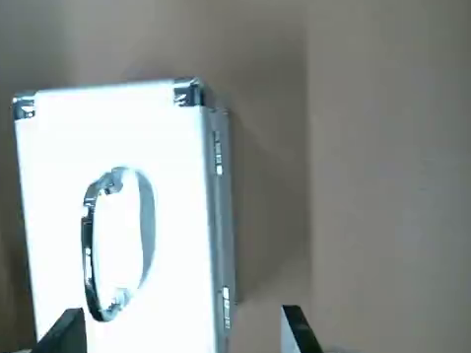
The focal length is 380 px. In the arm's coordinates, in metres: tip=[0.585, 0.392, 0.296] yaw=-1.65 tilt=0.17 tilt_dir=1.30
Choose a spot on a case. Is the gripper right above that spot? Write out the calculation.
Case: pixel (123, 163)
Where the gripper would land: (241, 206)
Error right in the image ~ -0.079 m
Error up in the image ~ 0.056 m
Image right, in the arm's axes = (cos(yaw), sin(yaw)) = (cos(-1.65), sin(-1.65)) = (-0.079, -0.997)
Image up, in the arm's axes = (-sin(yaw), cos(yaw)) = (0.997, -0.079)
Move = error right * image right + error up * image up = -0.079 * (-0.079, -0.997) + 0.056 * (0.997, -0.079) = (0.062, 0.074) m
Goal = tip + move = (0.585, 0.392) + (0.062, 0.074) = (0.647, 0.466) m
Distance to move = sqrt(0.062**2 + 0.074**2) = 0.097 m
Lined up (within 0.02 m)? 0.097 >= 0.02, so no
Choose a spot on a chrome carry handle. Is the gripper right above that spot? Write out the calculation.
Chrome carry handle: pixel (110, 182)
Where the gripper would land: (241, 206)
Error right in the image ~ -0.086 m
Error up in the image ~ 0.042 m
Image right, in the arm's axes = (cos(yaw), sin(yaw)) = (cos(-1.65), sin(-1.65)) = (-0.079, -0.997)
Image up, in the arm's axes = (-sin(yaw), cos(yaw)) = (0.997, -0.079)
Move = error right * image right + error up * image up = -0.086 * (-0.079, -0.997) + 0.042 * (0.997, -0.079) = (0.049, 0.082) m
Goal = tip + move = (0.585, 0.392) + (0.049, 0.082) = (0.634, 0.474) m
Distance to move = sqrt(0.049**2 + 0.082**2) = 0.096 m
Lined up (within 0.02 m)? 0.096 >= 0.02, so no
